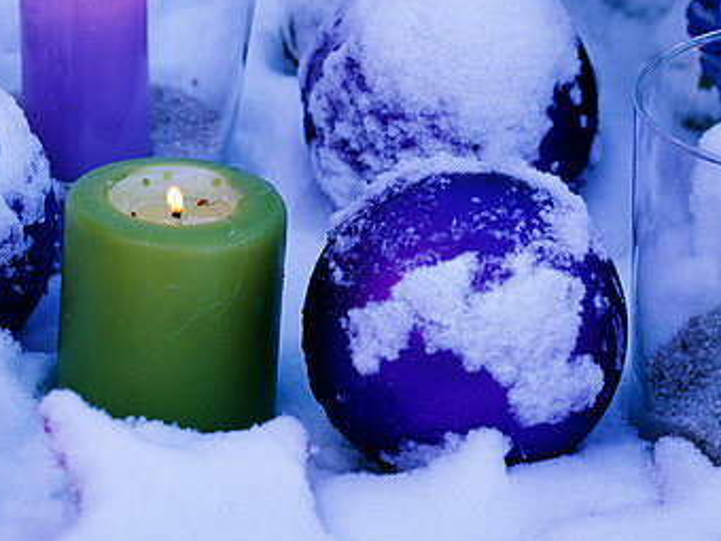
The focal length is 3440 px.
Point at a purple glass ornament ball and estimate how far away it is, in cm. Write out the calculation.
Position in the image: (463, 317)
Endpoints: (304, 327), (624, 306)
Apparent size = √((624 - 304)² + (327 - 306)²) = 321 px
Physical size ≈ 9.3 cm
Distance from the camera = focal length × physical size / apparent size = 3440 × 9.3 / 321 = 99.7 cm
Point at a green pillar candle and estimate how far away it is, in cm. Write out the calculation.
Position in the image: (170, 293)
Endpoints: (162, 160), (183, 423)
Apparent size = √((183 - 162)² + (423 - 160)²) = 264 px
Physical size ≈ 7.8 cm
Distance from the camera = focal length × physical size / apparent size = 3440 × 7.8 / 264 = 101.6 cm
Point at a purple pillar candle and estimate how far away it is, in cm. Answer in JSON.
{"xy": [85, 54], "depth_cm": 111.6}
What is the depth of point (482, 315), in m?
0.992
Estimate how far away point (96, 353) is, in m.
1.025
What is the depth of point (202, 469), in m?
0.978
